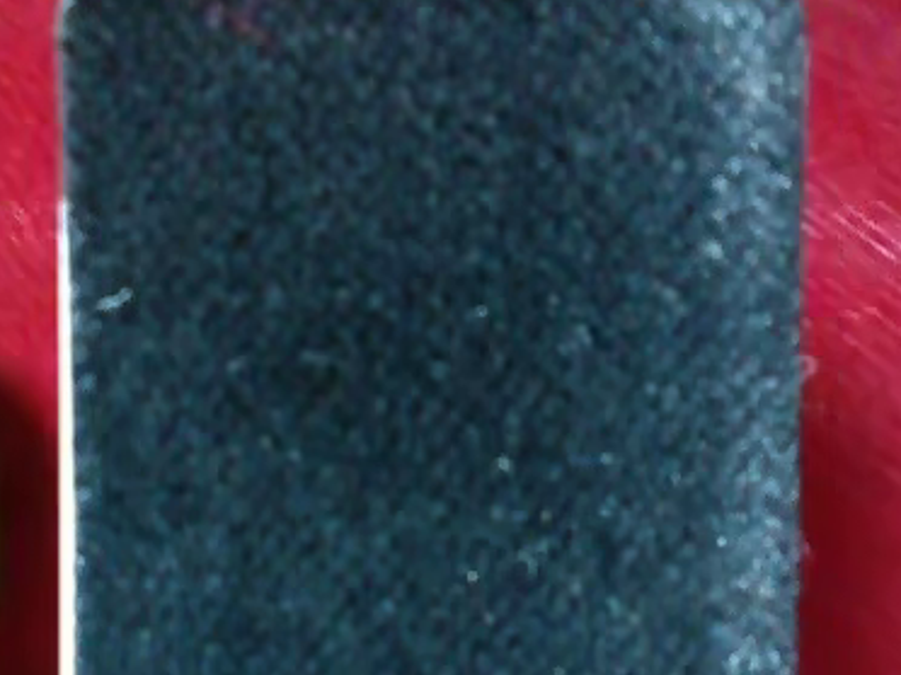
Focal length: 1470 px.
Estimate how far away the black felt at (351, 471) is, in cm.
9.8
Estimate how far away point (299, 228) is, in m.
0.096
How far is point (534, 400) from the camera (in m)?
0.097
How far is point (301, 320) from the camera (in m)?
0.097
